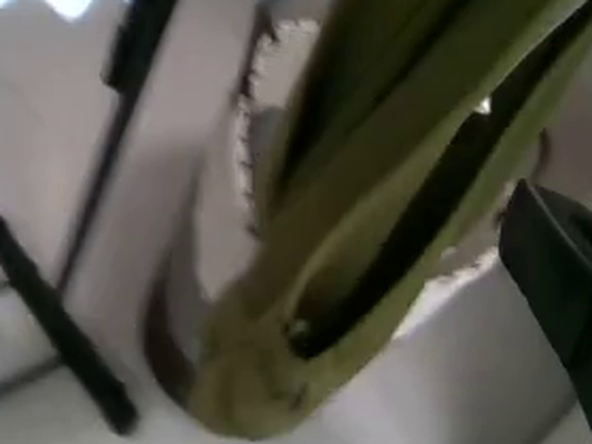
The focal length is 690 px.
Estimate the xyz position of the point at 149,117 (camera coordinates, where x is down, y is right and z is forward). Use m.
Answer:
(-0.198, -0.281, 1.287)

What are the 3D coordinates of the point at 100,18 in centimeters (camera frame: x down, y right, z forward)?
(-42.8, -41.0, 139.6)

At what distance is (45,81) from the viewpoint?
1207 mm

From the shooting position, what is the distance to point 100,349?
94.5cm

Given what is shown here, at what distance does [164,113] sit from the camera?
4.306 feet

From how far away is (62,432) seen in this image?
0.854 meters

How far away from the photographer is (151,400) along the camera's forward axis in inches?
36.96

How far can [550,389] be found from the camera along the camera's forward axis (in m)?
1.305

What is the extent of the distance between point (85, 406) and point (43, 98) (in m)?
0.578

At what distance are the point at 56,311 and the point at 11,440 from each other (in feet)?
0.593

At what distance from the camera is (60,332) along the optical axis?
90.8 cm

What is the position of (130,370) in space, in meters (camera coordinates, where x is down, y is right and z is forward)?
(0.210, -0.235, 0.947)

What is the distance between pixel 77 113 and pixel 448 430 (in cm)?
82.6

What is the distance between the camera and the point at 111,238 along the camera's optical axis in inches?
42.10

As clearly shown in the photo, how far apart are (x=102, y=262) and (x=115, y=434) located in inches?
10.72

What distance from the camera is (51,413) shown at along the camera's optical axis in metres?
0.861
